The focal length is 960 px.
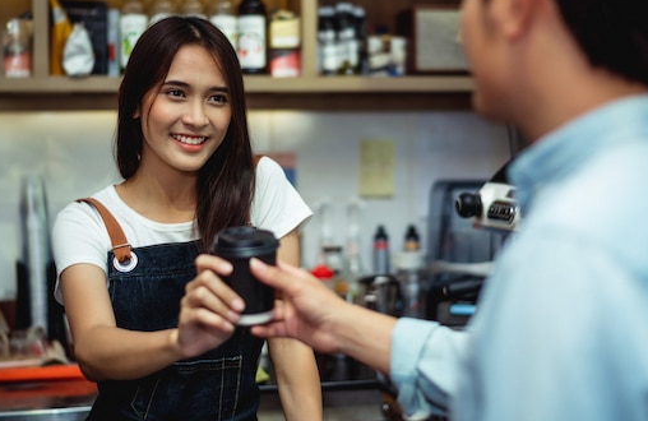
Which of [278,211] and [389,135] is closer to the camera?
[278,211]

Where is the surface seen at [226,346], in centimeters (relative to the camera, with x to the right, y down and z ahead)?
(-18, 25, 179)

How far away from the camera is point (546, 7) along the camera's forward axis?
0.83m

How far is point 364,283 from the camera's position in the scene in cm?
292

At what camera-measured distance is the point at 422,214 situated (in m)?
3.19

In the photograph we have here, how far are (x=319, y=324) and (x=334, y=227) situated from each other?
1875 mm

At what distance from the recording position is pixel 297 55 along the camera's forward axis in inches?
111

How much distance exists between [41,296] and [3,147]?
0.49 metres

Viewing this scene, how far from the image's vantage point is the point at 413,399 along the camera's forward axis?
1.18 m

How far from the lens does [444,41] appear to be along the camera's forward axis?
2.93 meters

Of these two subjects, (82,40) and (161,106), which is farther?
(82,40)

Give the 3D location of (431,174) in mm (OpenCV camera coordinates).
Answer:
(361, -122, 3206)

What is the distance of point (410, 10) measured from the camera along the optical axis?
298 centimetres

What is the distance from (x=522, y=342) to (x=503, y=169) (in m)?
1.71

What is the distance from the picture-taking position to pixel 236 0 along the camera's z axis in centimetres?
297

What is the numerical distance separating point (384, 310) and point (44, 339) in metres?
0.99

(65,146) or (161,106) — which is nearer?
(161,106)

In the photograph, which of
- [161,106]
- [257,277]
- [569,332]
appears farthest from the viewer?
[161,106]

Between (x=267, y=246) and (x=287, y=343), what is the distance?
0.59m

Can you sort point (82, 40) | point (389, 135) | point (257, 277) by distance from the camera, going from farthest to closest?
point (389, 135)
point (82, 40)
point (257, 277)

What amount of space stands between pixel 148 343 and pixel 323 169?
1.68 m

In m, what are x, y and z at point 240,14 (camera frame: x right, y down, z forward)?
(-0.25, -0.58, 2.84)

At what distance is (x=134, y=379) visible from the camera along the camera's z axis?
1717 millimetres
